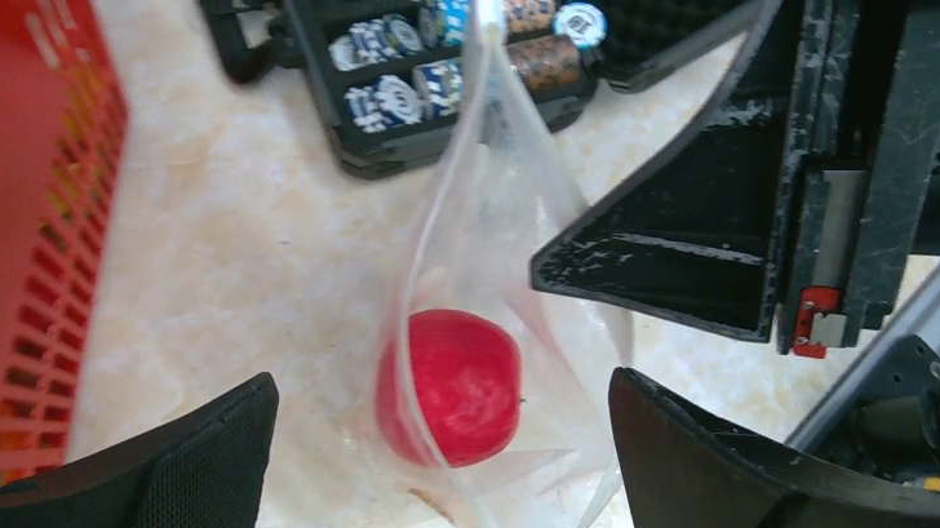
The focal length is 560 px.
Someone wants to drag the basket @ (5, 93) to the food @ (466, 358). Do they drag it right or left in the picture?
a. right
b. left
a.
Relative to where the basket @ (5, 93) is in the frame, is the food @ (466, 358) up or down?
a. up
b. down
b.
